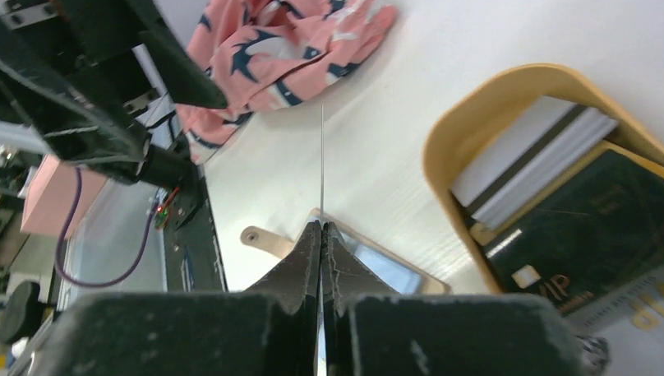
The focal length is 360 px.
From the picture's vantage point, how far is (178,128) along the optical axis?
64.9 centimetres

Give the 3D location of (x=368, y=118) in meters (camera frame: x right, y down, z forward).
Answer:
(0.036, -0.068, 0.350)

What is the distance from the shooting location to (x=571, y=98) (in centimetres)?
21.0

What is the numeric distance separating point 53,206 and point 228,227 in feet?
2.305

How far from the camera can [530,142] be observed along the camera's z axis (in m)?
0.211

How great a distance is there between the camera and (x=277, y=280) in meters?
0.084

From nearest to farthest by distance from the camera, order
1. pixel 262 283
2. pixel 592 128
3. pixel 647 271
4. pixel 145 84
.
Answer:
pixel 262 283, pixel 647 271, pixel 592 128, pixel 145 84

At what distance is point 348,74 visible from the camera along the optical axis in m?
0.391

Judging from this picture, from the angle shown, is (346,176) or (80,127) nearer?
(80,127)

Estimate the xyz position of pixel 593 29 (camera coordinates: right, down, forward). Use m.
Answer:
(0.176, -0.106, 0.240)

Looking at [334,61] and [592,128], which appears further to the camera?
[334,61]

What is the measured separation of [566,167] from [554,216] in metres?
0.028

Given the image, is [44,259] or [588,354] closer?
[588,354]

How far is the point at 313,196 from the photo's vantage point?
0.365m

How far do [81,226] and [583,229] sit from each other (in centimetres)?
105.5

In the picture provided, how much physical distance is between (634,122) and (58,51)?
34.9cm

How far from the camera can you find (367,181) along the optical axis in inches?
12.79

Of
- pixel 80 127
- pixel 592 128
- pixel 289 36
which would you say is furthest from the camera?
pixel 289 36

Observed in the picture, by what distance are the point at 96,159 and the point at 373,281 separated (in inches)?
9.15

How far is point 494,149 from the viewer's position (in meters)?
0.233

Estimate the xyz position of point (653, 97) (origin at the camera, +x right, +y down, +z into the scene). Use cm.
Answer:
(18.5, -5.2, 20.6)

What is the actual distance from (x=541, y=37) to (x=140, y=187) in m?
0.701

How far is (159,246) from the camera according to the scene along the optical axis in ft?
1.823
